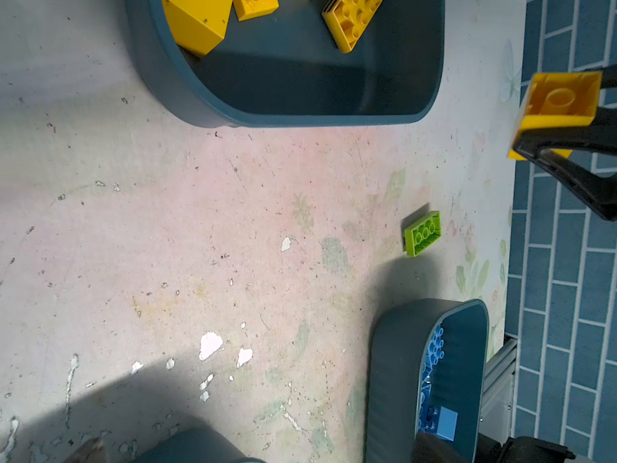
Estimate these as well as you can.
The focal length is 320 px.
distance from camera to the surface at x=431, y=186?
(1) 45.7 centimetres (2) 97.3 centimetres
1

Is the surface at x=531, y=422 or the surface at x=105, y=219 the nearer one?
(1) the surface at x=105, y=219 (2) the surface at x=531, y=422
1

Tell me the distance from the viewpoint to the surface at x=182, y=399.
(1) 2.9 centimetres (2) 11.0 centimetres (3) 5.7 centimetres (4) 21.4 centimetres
4

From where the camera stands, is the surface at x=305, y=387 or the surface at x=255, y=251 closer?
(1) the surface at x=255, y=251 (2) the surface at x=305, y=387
1

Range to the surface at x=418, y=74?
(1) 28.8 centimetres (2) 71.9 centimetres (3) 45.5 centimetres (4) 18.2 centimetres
1

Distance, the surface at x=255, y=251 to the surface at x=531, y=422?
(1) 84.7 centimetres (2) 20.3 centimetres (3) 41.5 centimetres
1

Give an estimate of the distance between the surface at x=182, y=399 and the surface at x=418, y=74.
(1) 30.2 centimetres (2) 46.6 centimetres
1

